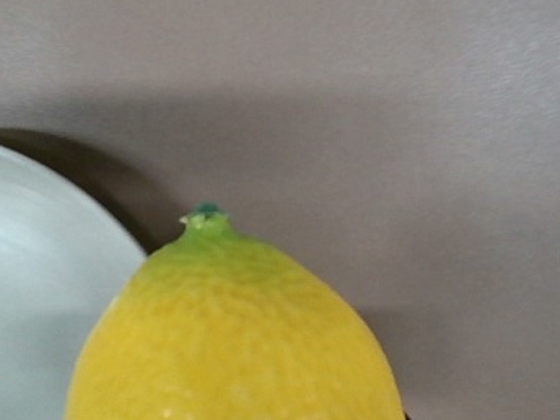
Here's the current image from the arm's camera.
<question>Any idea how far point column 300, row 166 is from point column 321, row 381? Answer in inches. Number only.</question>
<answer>5.2</answer>
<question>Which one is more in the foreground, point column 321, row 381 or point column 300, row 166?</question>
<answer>point column 321, row 381</answer>
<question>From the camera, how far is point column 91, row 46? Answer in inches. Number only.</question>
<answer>8.8</answer>
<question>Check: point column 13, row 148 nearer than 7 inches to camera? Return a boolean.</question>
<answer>false</answer>
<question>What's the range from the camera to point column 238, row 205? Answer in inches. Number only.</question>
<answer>8.9</answer>
